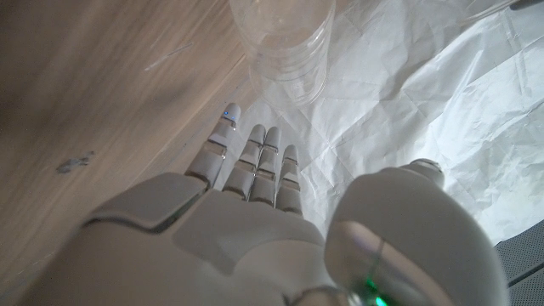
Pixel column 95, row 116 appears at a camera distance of 4.8 in.
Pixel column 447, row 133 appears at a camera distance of 21.4 in.
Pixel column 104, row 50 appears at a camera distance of 3.7 in.
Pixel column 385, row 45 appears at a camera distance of 19.9 in.
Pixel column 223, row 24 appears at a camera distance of 6.0 in.
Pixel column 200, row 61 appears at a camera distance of 6.6 in.
